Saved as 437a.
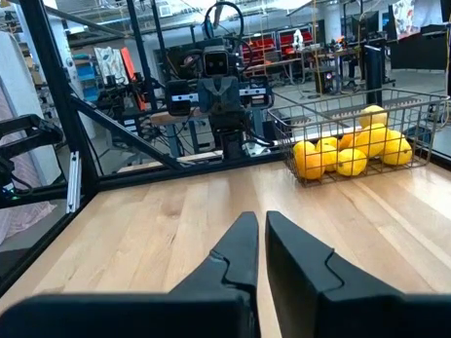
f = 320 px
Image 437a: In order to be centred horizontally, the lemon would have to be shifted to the left.
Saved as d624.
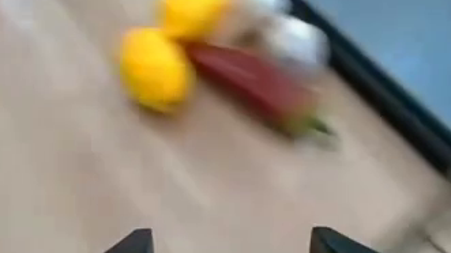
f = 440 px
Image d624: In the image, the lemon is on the left.
